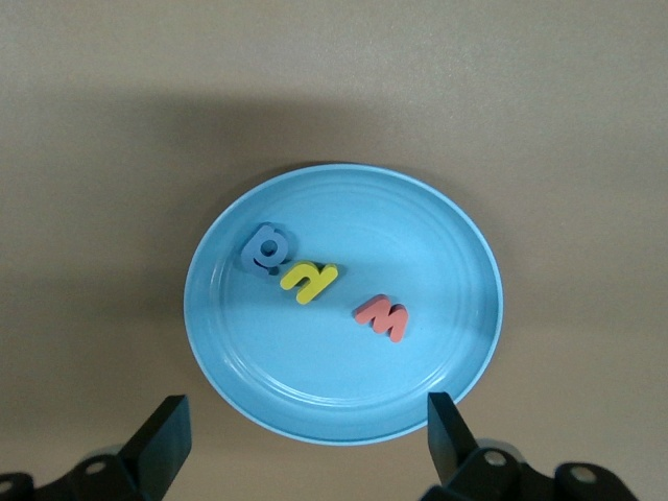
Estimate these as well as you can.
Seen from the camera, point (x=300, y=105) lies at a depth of 23.0 centimeters.
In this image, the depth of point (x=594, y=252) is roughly 25.9 centimeters.
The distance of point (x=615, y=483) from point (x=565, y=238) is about 19.3 centimeters.
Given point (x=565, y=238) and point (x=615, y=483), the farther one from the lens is point (x=565, y=238).
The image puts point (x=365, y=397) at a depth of 29.0 centimeters.
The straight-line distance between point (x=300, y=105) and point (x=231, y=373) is 17.9 centimeters.
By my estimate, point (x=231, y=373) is 27.4 centimeters from the camera.
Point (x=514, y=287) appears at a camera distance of 26.8 centimeters.
